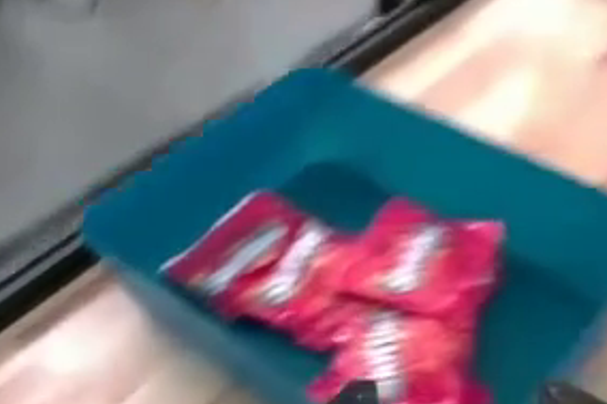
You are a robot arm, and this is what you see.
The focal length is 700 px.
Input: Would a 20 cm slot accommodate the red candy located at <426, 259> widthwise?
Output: Yep.
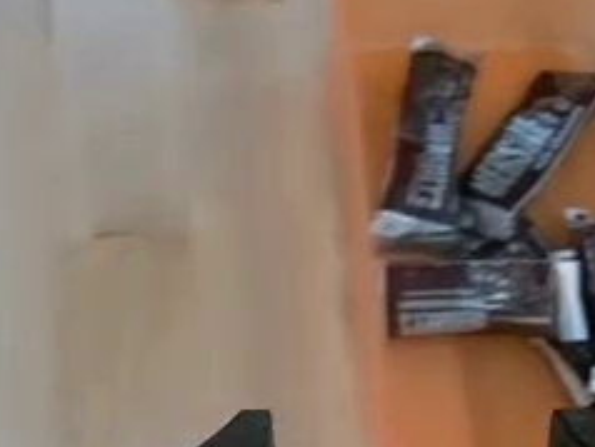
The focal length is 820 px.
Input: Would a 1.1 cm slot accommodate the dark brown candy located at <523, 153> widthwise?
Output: Nope.
